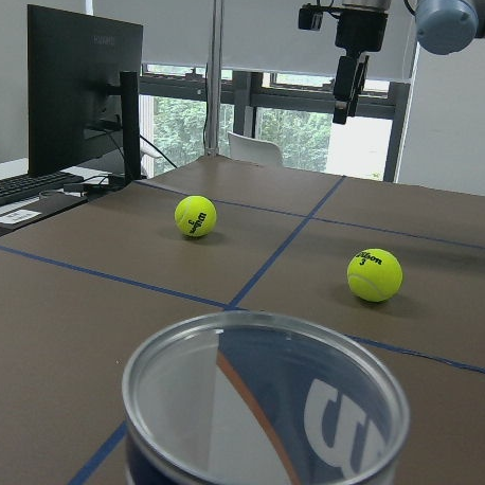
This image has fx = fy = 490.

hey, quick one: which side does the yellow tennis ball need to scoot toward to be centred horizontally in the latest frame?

left

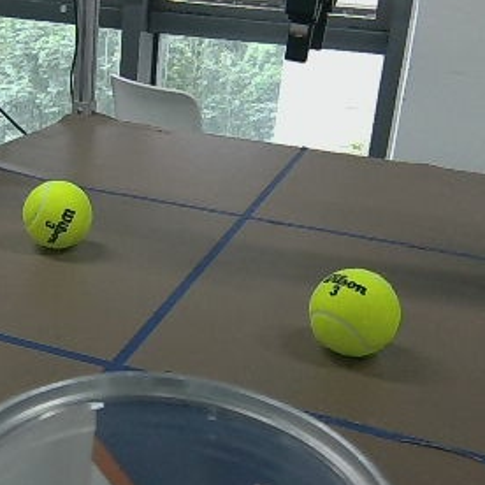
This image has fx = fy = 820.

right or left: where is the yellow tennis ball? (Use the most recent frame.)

right

